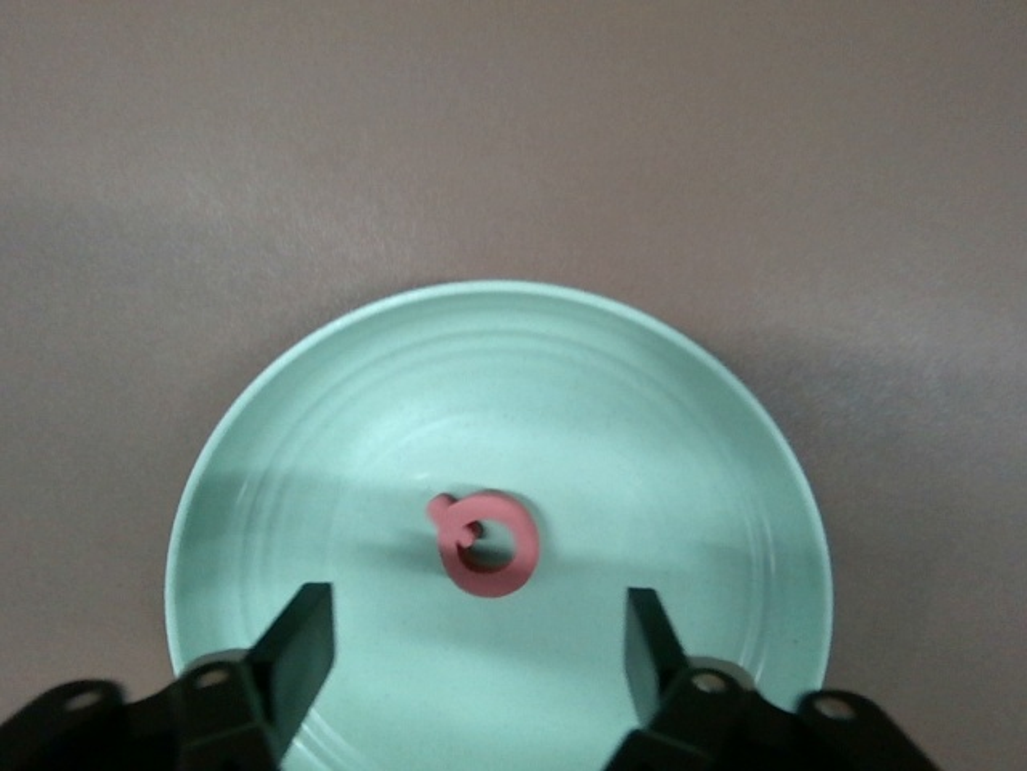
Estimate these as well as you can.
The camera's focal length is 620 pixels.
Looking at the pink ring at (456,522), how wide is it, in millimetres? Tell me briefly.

It's about 32 mm across.

